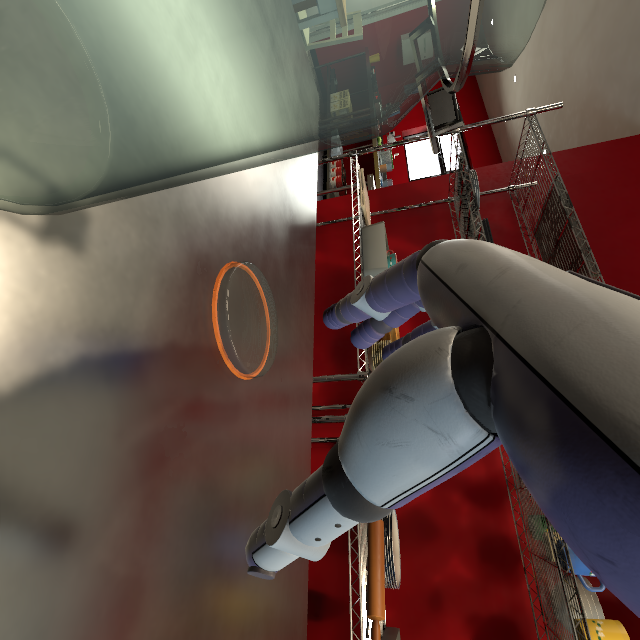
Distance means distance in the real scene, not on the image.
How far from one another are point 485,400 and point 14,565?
0.140 metres

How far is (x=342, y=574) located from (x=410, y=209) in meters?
1.888

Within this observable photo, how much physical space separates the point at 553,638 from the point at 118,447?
1.574m

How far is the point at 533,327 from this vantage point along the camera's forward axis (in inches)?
2.63

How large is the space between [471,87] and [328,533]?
686.9 centimetres

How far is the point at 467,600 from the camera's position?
1.307 m

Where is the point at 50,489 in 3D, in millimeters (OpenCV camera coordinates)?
(-89, 56, 116)

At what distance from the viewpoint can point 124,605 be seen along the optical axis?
0.138 meters

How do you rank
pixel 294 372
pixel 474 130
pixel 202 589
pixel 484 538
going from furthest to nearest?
pixel 474 130 → pixel 484 538 → pixel 294 372 → pixel 202 589

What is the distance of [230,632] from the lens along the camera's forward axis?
0.203 meters

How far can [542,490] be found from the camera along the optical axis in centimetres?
5.8

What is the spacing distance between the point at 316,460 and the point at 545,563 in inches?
36.44

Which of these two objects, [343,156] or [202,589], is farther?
[343,156]

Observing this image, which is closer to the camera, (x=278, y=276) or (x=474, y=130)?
(x=278, y=276)

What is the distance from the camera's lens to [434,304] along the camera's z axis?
0.106 m

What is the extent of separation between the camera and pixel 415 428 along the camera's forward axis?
81 mm

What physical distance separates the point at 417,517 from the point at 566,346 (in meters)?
1.662

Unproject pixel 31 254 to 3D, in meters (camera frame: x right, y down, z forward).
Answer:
(-0.097, -0.022, 0.119)

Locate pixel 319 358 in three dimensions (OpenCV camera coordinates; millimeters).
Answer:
(-3, 207, 1904)

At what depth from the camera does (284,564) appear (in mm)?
130

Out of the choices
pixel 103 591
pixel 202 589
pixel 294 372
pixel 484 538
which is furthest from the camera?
pixel 484 538

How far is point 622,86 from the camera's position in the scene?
212.8cm

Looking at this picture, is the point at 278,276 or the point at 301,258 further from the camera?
the point at 301,258
